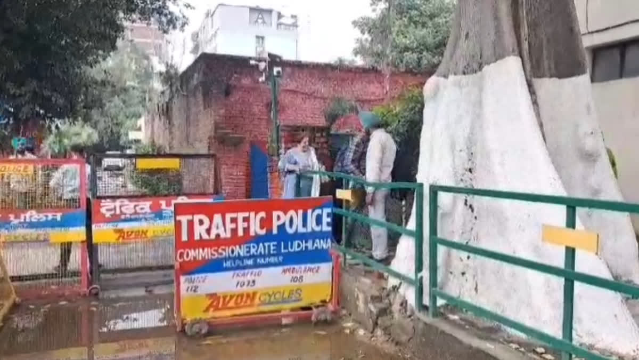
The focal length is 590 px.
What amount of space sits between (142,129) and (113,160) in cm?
2338

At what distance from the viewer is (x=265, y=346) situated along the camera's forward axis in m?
5.14

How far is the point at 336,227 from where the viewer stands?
24.8 feet

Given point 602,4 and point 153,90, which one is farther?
point 153,90

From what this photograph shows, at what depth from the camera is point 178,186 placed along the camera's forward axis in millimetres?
7629

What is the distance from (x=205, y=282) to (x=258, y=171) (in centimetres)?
806

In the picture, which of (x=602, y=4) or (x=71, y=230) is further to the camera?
(x=602, y=4)

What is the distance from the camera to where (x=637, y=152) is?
7.83 m

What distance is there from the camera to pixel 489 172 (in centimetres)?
484

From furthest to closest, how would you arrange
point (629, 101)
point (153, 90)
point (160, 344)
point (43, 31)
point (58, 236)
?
point (153, 90)
point (43, 31)
point (629, 101)
point (58, 236)
point (160, 344)

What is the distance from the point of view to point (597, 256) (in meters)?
4.04

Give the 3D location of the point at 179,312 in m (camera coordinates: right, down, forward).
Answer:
(-1.24, 1.17, 5.24)

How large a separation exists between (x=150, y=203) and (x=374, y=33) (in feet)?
45.4

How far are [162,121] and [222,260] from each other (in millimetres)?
16103

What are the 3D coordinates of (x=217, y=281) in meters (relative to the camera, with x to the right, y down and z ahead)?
(-0.91, 0.90, 5.31)

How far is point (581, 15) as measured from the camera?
8.85 m

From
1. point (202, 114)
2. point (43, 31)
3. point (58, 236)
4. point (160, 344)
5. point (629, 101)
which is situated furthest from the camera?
point (202, 114)

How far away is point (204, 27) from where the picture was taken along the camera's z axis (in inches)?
1916

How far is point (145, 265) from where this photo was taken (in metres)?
7.58

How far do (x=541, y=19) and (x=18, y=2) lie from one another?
7.52 m

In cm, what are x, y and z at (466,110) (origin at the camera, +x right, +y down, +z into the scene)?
(127, -60, 515)

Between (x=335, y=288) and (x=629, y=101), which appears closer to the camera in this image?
(x=335, y=288)

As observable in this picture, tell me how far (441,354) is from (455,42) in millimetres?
2866
